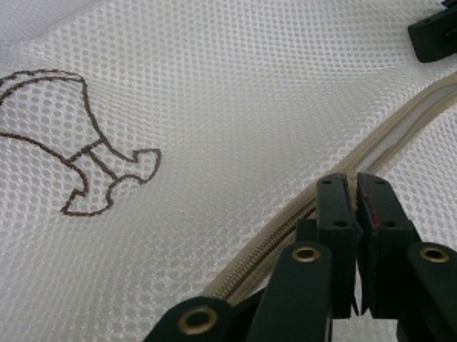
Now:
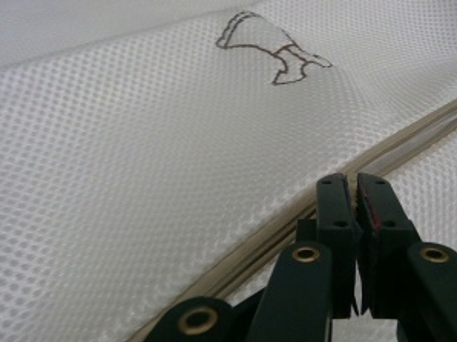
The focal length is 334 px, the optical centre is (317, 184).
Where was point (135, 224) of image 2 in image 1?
out of view
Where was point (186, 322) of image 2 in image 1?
on the gripper
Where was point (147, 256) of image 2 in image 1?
out of view
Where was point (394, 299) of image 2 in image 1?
on the gripper
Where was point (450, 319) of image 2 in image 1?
on the gripper
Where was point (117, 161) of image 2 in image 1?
out of view
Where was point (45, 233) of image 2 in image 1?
out of view
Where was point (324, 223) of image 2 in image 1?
on the gripper
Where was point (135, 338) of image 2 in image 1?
out of view
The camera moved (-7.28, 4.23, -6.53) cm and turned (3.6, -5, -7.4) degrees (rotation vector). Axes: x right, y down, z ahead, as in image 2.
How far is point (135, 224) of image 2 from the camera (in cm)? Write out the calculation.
Same point in image 1: out of view, so can't triangulate
Estimated depth ≈ 17.0 cm
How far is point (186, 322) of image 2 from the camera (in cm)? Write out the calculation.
Same point in image 1: it moves with the camera, so can't triangulate
Estimated depth ≈ 6.2 cm
